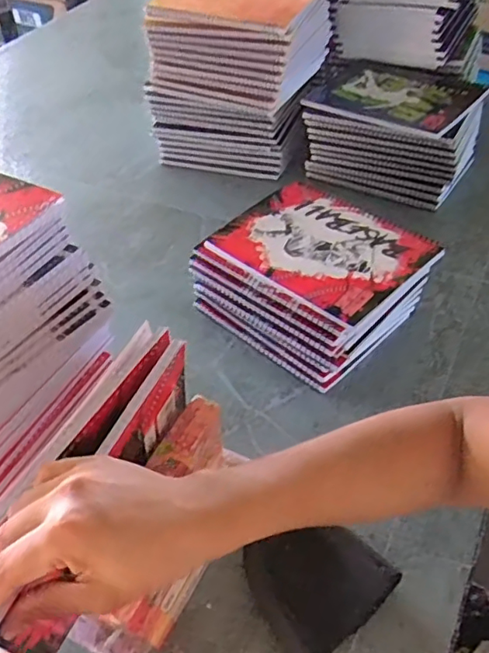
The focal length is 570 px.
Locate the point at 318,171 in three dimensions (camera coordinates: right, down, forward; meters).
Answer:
(0.109, -0.228, 0.836)

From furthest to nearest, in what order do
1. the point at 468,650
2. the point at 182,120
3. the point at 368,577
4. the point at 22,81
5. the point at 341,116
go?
the point at 22,81
the point at 182,120
the point at 341,116
the point at 468,650
the point at 368,577

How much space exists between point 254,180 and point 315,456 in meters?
0.60

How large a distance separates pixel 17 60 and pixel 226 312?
0.93 meters

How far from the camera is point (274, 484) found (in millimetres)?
318

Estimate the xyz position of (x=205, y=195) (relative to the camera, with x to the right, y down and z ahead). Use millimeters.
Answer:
(-57, -191, 828)

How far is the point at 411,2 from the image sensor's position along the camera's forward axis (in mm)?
799

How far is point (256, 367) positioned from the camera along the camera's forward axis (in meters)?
0.60

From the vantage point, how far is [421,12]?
2.647ft

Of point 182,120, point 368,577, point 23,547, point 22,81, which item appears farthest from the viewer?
point 22,81

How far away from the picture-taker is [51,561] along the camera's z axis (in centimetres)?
25.0

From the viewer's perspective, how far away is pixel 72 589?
268 mm

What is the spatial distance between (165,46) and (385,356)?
491 millimetres

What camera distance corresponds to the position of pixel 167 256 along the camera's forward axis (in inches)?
28.73

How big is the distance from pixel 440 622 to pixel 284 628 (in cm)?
12.1

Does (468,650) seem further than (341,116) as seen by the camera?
No

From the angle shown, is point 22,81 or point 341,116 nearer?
point 341,116

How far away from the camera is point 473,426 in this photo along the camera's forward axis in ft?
1.21

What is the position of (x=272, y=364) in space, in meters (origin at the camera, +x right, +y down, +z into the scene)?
(0.029, 0.040, 0.598)

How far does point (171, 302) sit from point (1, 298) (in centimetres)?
29.3

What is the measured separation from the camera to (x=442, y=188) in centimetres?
79.5

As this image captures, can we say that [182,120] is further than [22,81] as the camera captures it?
No

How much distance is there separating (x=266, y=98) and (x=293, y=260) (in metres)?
0.29
